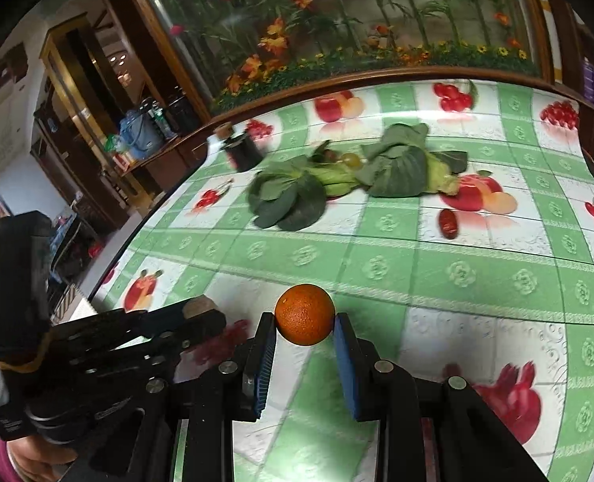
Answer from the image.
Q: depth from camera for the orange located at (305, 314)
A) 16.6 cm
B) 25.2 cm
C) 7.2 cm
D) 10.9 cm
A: D
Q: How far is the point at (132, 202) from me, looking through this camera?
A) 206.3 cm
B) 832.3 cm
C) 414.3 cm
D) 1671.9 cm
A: A
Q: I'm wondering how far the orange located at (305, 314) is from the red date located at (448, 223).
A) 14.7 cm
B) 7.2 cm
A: A
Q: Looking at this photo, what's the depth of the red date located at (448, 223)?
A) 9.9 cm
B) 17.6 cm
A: B
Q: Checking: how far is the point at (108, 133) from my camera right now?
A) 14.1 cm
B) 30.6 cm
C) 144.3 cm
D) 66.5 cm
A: C
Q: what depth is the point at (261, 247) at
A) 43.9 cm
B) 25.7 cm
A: B
